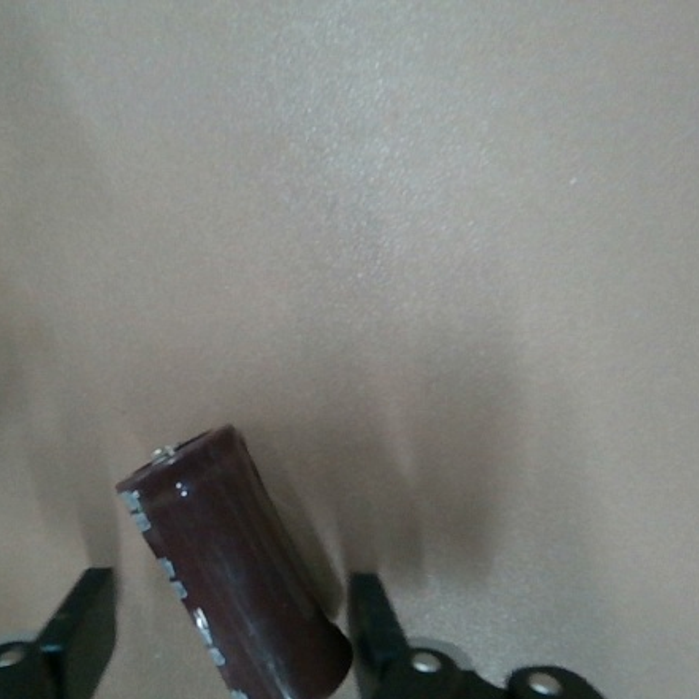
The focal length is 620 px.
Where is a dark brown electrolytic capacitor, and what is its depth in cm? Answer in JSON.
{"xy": [233, 596], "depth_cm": 13.1}
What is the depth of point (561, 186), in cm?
13.5
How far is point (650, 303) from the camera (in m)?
0.135
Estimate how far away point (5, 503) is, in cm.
16.6
